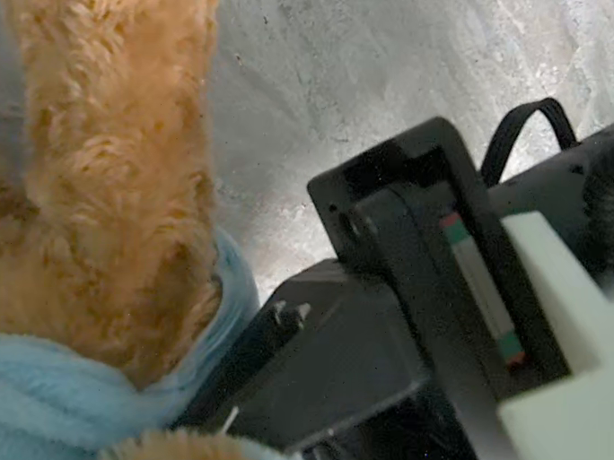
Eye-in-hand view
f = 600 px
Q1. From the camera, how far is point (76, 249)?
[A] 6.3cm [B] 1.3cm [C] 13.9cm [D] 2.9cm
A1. C

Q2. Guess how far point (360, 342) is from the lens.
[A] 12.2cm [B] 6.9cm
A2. A

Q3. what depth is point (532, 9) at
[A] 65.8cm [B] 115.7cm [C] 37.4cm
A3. C

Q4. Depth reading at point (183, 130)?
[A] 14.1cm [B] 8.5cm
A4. A

